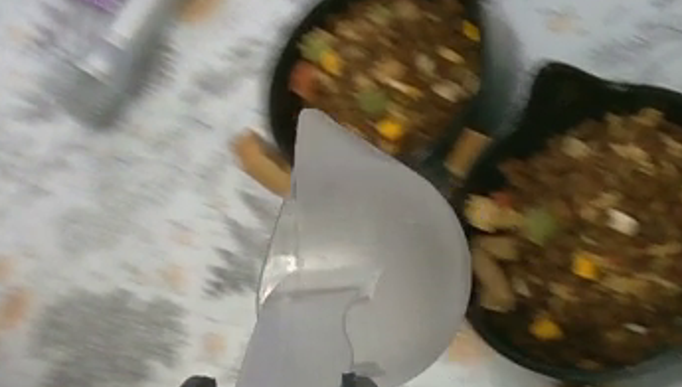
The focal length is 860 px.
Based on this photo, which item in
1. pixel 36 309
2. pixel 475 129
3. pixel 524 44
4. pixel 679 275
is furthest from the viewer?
pixel 36 309

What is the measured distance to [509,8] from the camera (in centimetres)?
48.3

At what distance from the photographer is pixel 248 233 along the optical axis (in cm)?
50.7

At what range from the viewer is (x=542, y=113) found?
0.385 meters

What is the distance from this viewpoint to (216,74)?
1.876 feet

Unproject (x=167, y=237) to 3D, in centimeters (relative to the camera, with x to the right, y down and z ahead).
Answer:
(-11.1, 2.9, 53.6)

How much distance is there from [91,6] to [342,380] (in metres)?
0.580

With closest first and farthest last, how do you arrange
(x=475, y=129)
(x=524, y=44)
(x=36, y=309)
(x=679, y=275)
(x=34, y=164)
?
(x=679, y=275) → (x=475, y=129) → (x=524, y=44) → (x=36, y=309) → (x=34, y=164)

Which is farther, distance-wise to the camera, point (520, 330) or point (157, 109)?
point (157, 109)

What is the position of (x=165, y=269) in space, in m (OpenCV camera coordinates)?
(-0.110, 0.048, 0.527)

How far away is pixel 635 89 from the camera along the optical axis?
0.367 metres

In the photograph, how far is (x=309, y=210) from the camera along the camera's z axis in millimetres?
186

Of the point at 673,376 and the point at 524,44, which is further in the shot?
the point at 524,44

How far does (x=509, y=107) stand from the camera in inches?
17.58

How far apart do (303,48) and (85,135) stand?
0.215 metres

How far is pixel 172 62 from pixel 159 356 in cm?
21.0

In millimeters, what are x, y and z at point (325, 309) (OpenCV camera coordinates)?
(-3, 23, 168)

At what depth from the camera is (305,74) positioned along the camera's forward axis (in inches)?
18.68

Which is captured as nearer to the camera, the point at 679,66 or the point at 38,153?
the point at 679,66

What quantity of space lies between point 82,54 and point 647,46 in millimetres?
353

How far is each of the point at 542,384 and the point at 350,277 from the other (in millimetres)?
240

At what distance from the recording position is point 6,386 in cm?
55.4

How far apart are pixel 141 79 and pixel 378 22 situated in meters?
0.215
